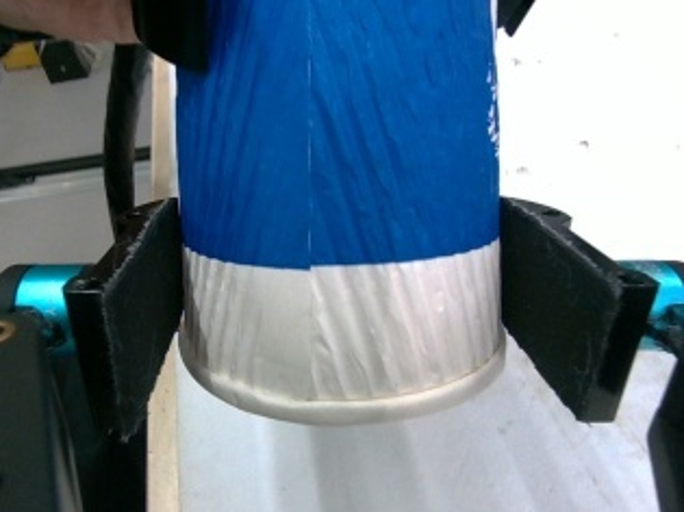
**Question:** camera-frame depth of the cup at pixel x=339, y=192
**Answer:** Approximately 7.8 centimeters.

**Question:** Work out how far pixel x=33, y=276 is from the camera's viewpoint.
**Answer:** Approximately 8.2 centimeters.

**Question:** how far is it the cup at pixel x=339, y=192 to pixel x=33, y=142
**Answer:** Approximately 199.1 centimeters.

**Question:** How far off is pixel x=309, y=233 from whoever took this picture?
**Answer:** Approximately 7.9 centimeters.

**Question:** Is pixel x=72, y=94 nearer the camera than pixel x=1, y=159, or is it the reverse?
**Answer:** Pixel x=1, y=159.

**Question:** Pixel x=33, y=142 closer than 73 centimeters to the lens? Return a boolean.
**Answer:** False

